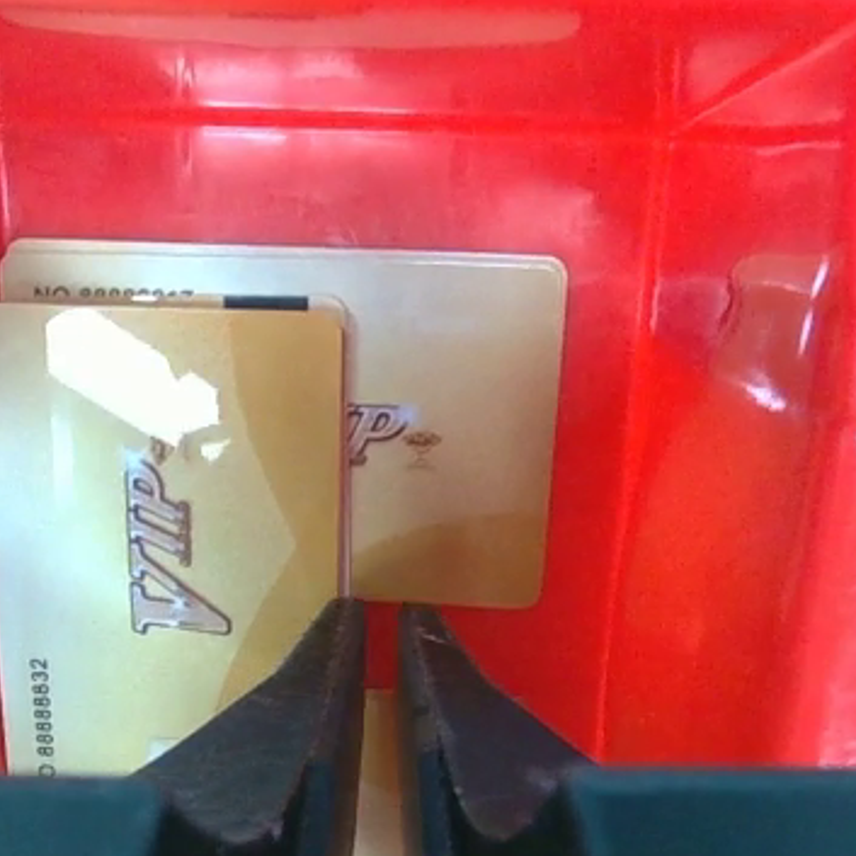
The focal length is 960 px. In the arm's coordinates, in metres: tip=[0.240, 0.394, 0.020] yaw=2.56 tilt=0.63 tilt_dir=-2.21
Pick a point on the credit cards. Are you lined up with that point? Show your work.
Credit cards: pixel (173, 529)
Spot straight below the gripper: (376, 597)
Error right in the picture ≈ -0.034 m
Error up in the picture ≈ 0.011 m
Picture right, in the arm's axes = (cos(yaw), sin(yaw)) = (cos(2.56), sin(2.56)) = (-0.836, 0.549)
Picture up, in the arm's axes = (-sin(yaw), cos(yaw)) = (-0.549, -0.836)
Move = error right × picture right + error up × picture up = -0.034 × (-0.836, 0.549) + 0.011 × (-0.549, -0.836) = (0.022, -0.028) m
Target = tip + move = (0.240, 0.394) + (0.022, -0.028) = (0.262, 0.366) m
Distance to move = √(0.022² + (-0.028)²) = 0.036 m
Lined up (within 0.02 m)? 0.036 ≥ 0.02, so no
